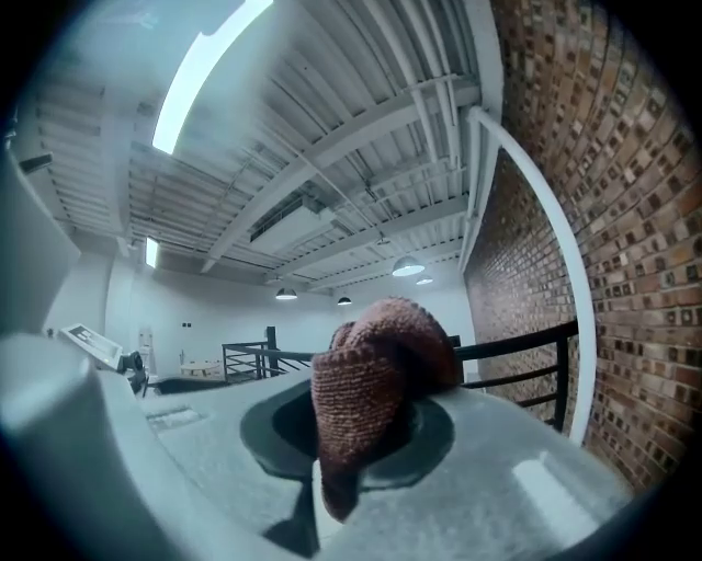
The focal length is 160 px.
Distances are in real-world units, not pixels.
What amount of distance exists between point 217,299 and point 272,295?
1637 mm

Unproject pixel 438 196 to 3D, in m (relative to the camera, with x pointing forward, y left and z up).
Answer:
(2.359, -1.376, 1.408)

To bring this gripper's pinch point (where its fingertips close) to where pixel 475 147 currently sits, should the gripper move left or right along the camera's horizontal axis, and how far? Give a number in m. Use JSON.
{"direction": "right", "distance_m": 1.084}

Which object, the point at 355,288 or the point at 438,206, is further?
the point at 355,288

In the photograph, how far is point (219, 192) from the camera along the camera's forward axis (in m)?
1.714

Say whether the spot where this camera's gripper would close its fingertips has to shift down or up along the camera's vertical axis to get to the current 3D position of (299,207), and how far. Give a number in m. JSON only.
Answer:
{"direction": "up", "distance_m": 1.007}

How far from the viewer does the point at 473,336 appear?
4676mm

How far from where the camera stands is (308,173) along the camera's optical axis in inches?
57.84

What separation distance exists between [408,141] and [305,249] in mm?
2942

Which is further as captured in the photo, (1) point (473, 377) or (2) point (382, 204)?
(1) point (473, 377)

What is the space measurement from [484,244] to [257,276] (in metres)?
5.516

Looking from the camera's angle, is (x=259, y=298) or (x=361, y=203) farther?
(x=259, y=298)

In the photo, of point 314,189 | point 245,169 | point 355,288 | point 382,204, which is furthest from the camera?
point 355,288

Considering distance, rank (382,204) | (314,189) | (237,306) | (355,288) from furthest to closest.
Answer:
(355,288), (237,306), (382,204), (314,189)

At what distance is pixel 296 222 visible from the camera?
2.219 meters

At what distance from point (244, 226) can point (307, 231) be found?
0.961 meters

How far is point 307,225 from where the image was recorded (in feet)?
7.514

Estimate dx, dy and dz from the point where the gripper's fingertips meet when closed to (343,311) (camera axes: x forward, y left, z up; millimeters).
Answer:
(6708, 394, -1143)

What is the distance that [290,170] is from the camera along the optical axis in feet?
5.033

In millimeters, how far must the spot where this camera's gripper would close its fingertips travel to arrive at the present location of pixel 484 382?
1104

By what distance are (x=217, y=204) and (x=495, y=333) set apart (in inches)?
200.47

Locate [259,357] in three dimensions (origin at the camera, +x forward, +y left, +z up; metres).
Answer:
(1.876, 1.216, -0.968)

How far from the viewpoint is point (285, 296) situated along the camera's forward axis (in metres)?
3.795

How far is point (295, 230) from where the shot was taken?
2.390 metres

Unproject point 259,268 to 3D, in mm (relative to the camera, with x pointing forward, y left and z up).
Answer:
(4407, 2709, 403)

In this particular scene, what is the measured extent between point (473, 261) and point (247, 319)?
19.219ft

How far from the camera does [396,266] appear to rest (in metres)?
2.457
